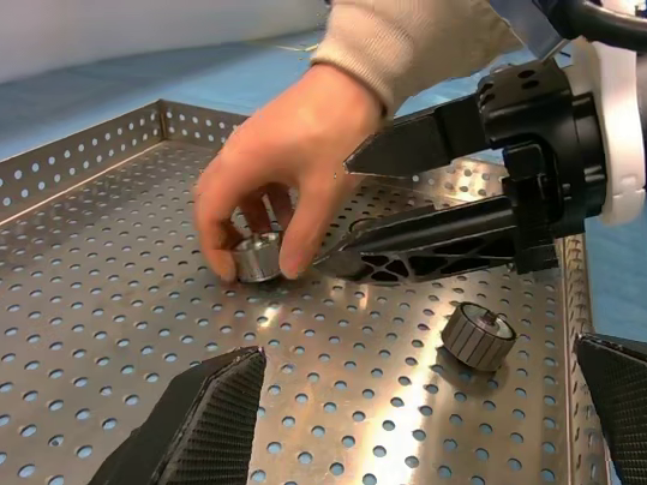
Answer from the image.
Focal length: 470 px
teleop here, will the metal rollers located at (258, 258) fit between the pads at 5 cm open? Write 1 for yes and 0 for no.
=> 1
